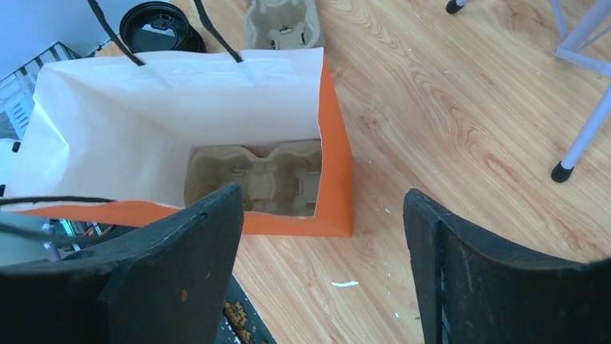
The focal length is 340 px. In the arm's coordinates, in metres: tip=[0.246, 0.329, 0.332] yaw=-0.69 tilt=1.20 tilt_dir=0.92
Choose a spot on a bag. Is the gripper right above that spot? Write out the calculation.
Bag: at (126, 119)
Spot straight below the gripper: (359, 239)
Error right in the picture ≈ -0.207 m
Error up in the picture ≈ 0.099 m
Picture right, in the arm's axes = (cos(yaw), sin(yaw)) = (cos(-0.69), sin(-0.69)) = (0.771, -0.637)
Picture up, in the arm's axes = (-sin(yaw), cos(yaw)) = (0.637, 0.771)
Move = error right * picture right + error up * picture up = -0.207 * (0.771, -0.637) + 0.099 * (0.637, 0.771) = (-0.097, 0.208) m
New position = tip + move = (0.246, 0.329) + (-0.097, 0.208) = (0.149, 0.537) m
Length of the move = sqrt((-0.097)^2 + 0.208^2) = 0.230 m
Lined up (within 0.02 m)? 0.230 >= 0.02, so no
